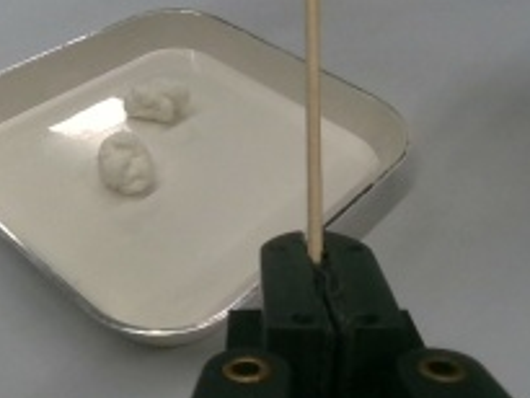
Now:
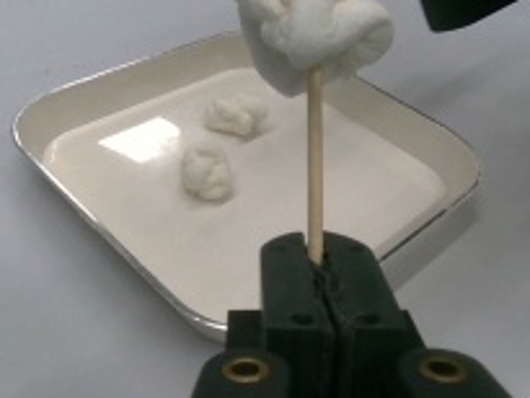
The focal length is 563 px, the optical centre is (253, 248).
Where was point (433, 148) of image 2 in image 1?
[363, 119]
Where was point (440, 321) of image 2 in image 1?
hidden
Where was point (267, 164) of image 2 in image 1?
[192, 150]
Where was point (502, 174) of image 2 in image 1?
[437, 139]
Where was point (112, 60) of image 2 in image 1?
[25, 52]
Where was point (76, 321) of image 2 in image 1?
out of view
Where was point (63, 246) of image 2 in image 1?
out of view
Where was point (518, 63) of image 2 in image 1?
[452, 19]
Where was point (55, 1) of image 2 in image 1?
out of view
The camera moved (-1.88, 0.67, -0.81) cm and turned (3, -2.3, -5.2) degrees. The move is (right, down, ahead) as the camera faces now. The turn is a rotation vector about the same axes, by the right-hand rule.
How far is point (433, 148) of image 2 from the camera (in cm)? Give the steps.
Same point in image 1: (363, 119)
Lens distortion: small
Corrected for the turn = (363, 119) rotated by (-3, 2.3, 5.2) degrees = (395, 160)
Parallax in x = 395 - 433 = -38 px
Pixels from centre = 395 - 253 = 142 px
Depth = (focal length * move right - pixels from centre * move ahead) / parallax = (563 * (-1.88) - 142 * (-0.81)) / (-38) = (-1058.44 - (-115.02)) / (-38) = -943.42 / (-38) = 24.8 cm
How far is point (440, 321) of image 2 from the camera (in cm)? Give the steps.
Same point in image 1: hidden, so can't triangulate
Depth by eye ≈ 19.5 cm
